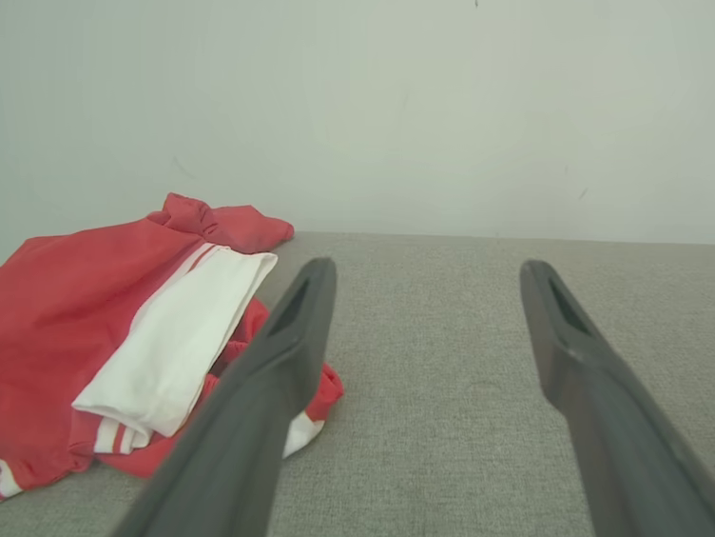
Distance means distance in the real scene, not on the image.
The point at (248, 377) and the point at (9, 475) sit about 25.8 centimetres from each other.
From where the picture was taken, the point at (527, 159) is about 64.4 centimetres away.
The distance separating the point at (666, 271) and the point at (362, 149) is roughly 41.8 centimetres.
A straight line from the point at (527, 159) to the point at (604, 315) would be 35.7 centimetres long.
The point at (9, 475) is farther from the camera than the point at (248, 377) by 17.9 centimetres.
